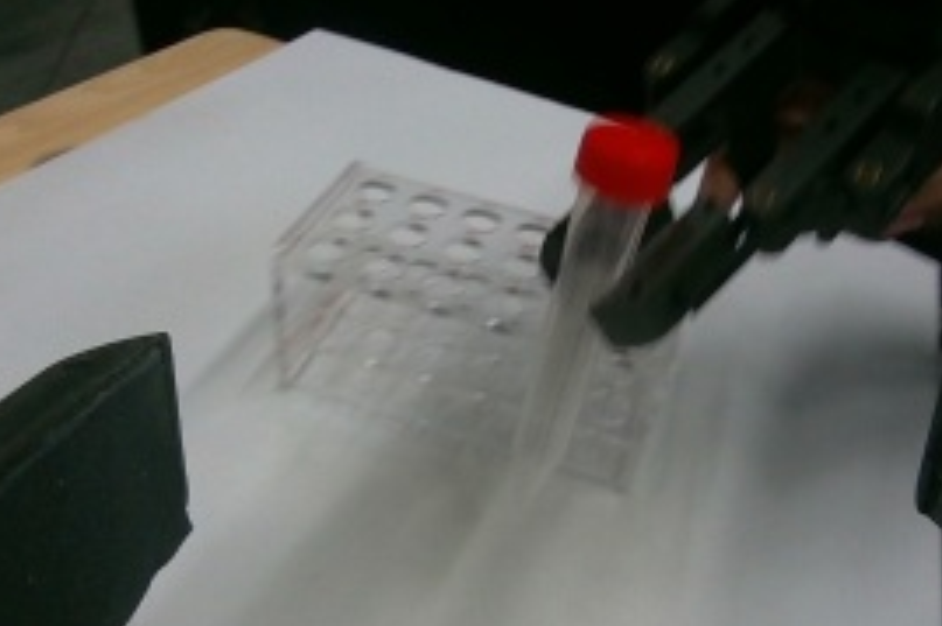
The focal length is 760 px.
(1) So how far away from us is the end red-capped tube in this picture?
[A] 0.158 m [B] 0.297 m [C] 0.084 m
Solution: [A] 0.158 m
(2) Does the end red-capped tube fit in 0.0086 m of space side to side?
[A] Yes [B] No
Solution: [B] No
